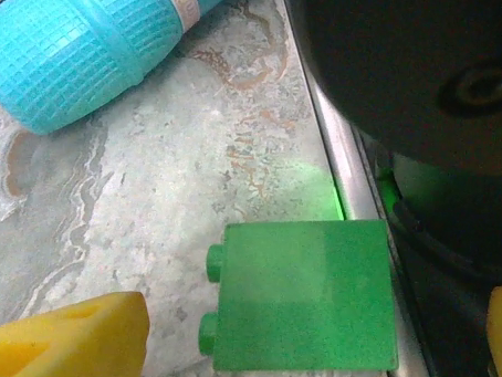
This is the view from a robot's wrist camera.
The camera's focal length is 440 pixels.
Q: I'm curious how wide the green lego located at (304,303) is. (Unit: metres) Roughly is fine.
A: 0.04 metres
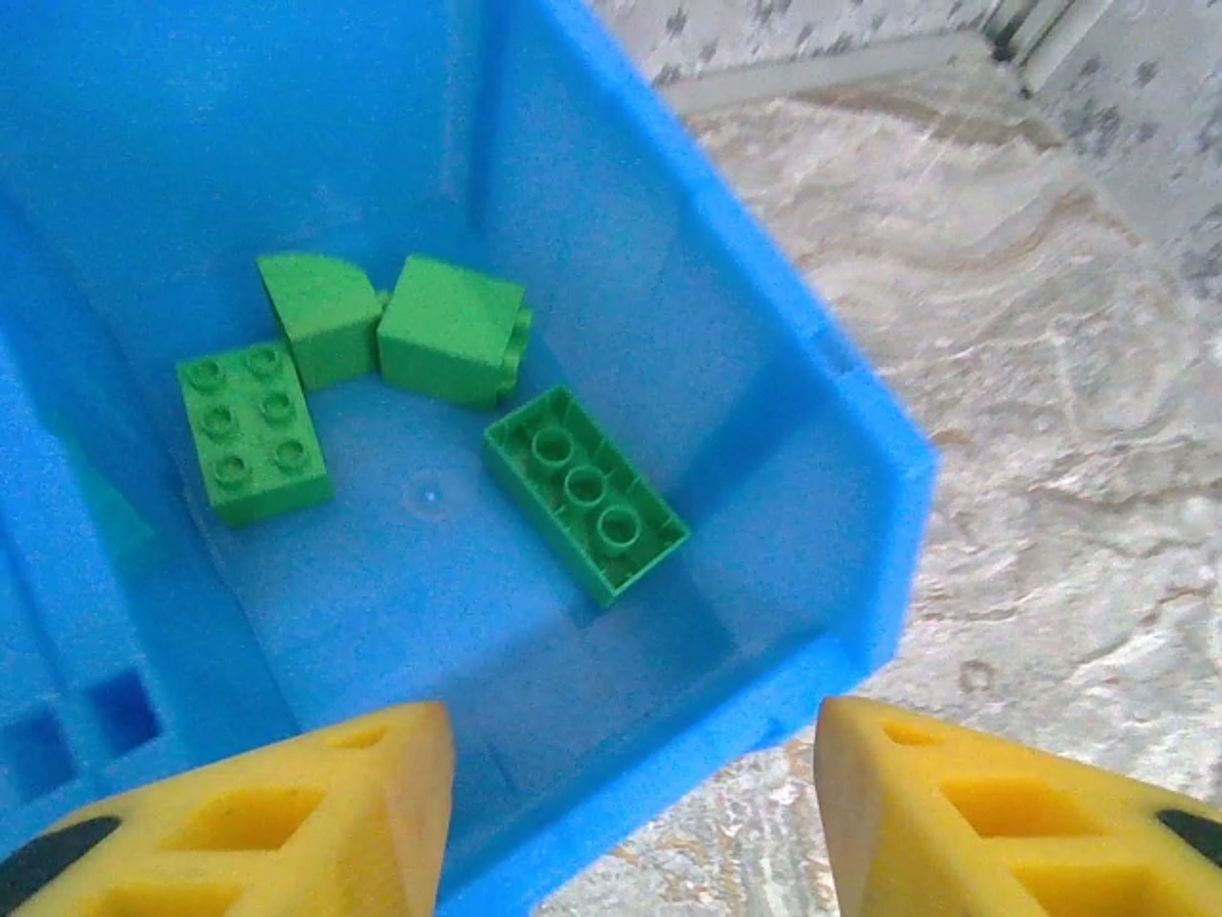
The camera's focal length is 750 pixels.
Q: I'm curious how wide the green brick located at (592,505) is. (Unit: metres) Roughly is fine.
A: 0.03 metres
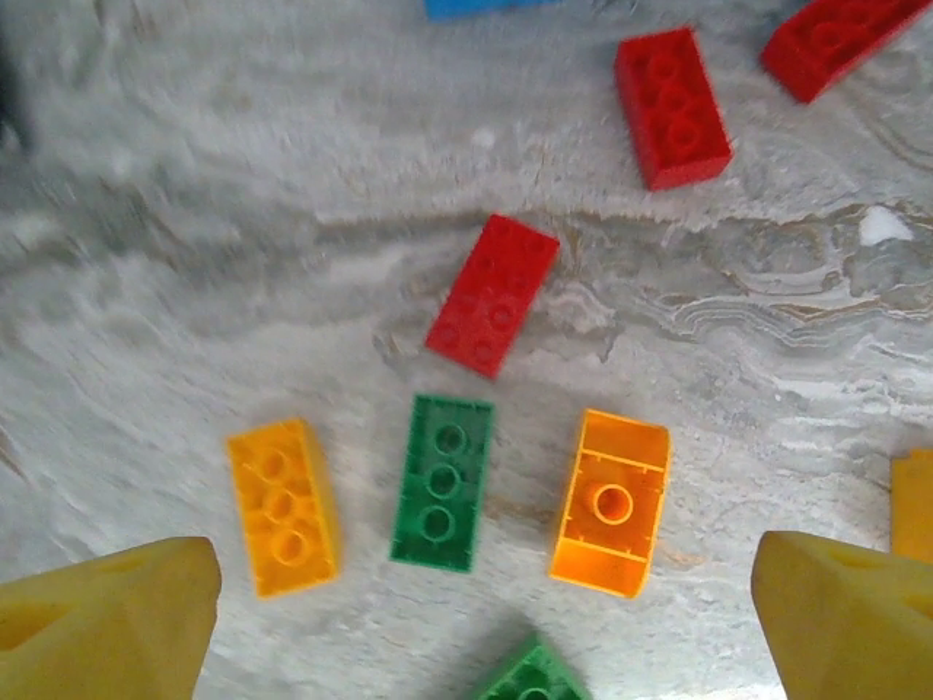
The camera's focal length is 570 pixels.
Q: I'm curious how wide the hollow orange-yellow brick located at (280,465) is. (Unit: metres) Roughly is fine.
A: 0.03 metres
